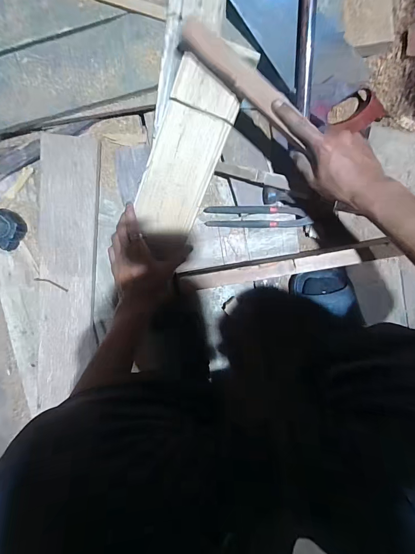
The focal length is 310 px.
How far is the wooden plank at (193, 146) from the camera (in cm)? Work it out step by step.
Edge pixels: (207, 71), (152, 236)
True span: about 27.5 cm
Span in the image = sqrt((207 - 152)^2 + (236 - 71)^2) = 174 px
Distance = focal length * true span / span in the image = 310 * 27.5 / 174 = 49.0 cm
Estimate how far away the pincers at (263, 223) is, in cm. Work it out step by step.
Edge pixels: (205, 221), (313, 221)
True span: about 20.0 cm
Span in the image = 313 - 205 = 108 px
Distance = focal length * true span / span in the image = 310 * 20.0 / 108 = 57.4 cm
